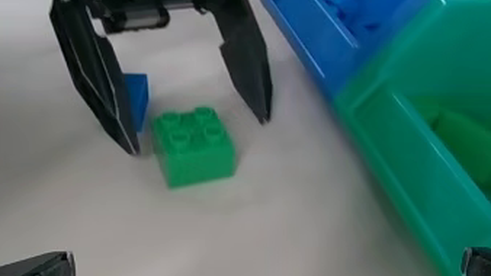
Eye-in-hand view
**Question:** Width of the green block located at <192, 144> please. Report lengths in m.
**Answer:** I'd put it at 0.034 metres.

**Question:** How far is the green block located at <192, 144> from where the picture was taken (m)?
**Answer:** The depth is 0.259 metres.

